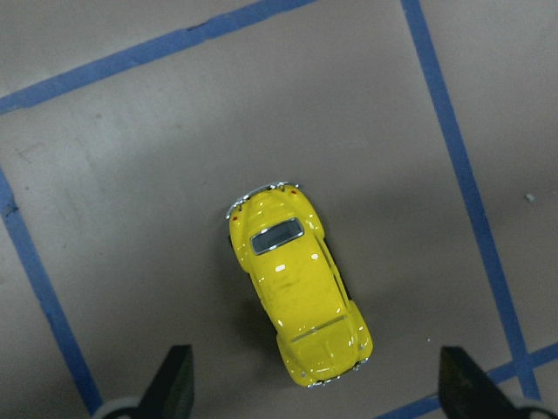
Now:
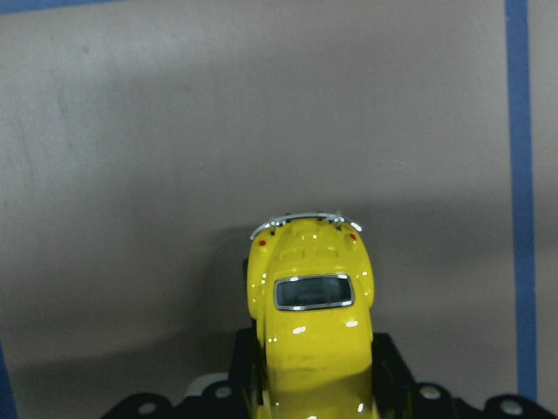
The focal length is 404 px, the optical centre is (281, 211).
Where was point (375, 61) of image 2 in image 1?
[340, 103]
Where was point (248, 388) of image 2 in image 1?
on the gripper
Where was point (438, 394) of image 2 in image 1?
on the gripper
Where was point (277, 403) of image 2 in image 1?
on the gripper
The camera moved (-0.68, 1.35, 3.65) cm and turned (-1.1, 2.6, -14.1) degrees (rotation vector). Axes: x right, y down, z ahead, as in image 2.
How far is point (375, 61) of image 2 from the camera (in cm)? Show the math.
Same point in image 1: (340, 103)
Lens distortion: small
With the camera's turn undone = (340, 103) rotated by (1.1, -2.6, 14.1) degrees = (347, 111)
Parallax in y = 111 - 61 = 50 px
Pixels from centre = 111 - 211 = -100 px
Depth = (focal length * move down - pixels from centre * move ahead) / parallax = (404 * 1.35 - (-100) * 3.65) / 50 = (545.4 - (-365)) / 50 = 910.4 / 50 = 18.2 cm
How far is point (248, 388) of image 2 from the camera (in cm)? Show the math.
Same point in image 1: it moves with the camera, so can't triangulate
Depth: about 11.2 cm
